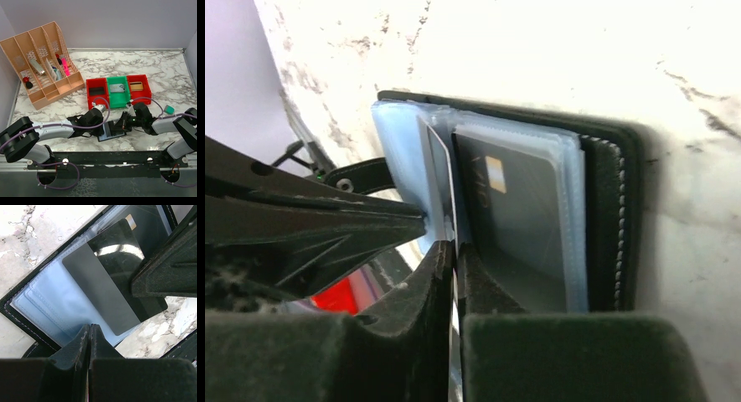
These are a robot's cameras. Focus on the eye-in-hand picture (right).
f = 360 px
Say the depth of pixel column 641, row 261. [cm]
9

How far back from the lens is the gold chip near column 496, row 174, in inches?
5

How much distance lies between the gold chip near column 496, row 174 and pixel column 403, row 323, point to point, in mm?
63

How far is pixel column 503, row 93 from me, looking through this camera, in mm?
113

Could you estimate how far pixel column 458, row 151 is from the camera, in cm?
14

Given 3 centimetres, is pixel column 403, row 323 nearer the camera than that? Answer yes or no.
No.

